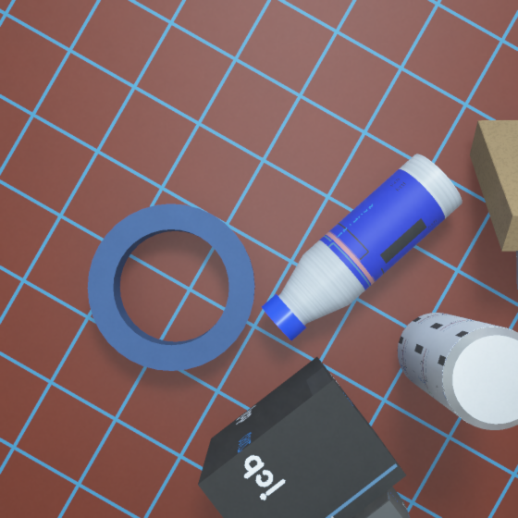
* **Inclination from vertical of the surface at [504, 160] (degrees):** 46
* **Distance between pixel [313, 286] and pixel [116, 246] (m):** 0.132
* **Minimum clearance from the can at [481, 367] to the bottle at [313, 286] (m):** 0.039
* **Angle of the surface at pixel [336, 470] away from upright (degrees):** 90
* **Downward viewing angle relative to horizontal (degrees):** 89
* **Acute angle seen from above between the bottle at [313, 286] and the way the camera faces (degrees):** 49
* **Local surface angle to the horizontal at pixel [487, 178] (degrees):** 90
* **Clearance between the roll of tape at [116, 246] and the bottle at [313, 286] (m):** 0.006
